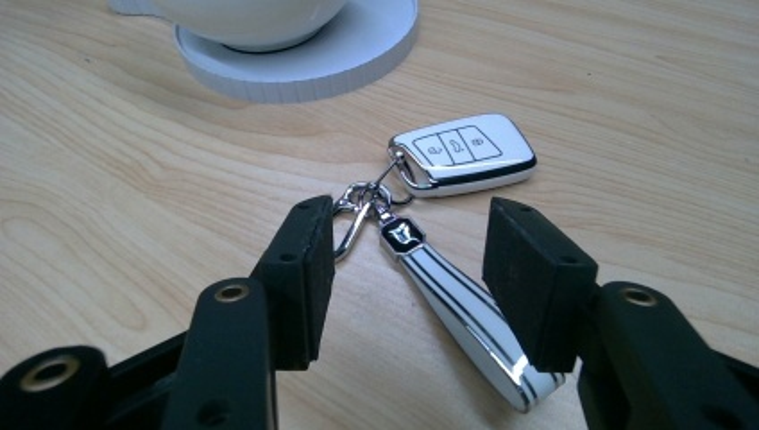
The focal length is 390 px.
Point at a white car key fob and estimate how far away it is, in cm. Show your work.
Pixel: (468, 154)
Endpoints: (397, 169), (527, 143)
Span in pixels = sqrt((527 - 397)^2 + (169 - 143)^2) = 133 px
True span ≈ 6.4 cm
Distance from the camera = focal length * true span / span in pixels = 390 * 6.4 / 133 = 18.8 cm
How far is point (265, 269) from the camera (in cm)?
7.4
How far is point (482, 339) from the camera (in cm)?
13.2
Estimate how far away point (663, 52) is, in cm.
25.3
